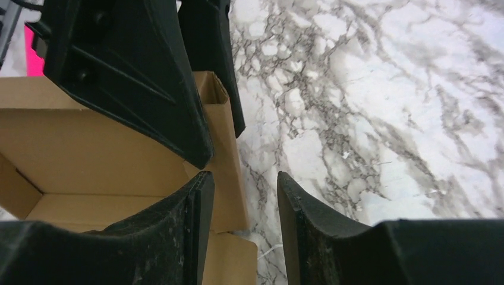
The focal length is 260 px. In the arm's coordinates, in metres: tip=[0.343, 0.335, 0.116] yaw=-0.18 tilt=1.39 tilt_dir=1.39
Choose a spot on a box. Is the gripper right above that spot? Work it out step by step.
Box: at (86, 171)
Where the gripper would land: (246, 196)
Offset right in the image ≈ -0.134 m
Offset up in the image ≈ 0.028 m
Image right, in the arm's axes = (cos(yaw), sin(yaw)) = (cos(-0.18), sin(-0.18)) = (0.984, -0.179)
Image up, in the arm's axes = (-sin(yaw), cos(yaw)) = (0.179, 0.984)
Move = offset right × image right + offset up × image up = -0.134 × (0.984, -0.179) + 0.028 × (0.179, 0.984) = (-0.127, 0.052) m
Goal = tip + move = (0.343, 0.335) + (-0.127, 0.052) = (0.216, 0.387) m
Length of the move = √((-0.127)² + 0.052²) = 0.137 m
Lined up (within 0.02 m)? 0.137 ≥ 0.02, so no
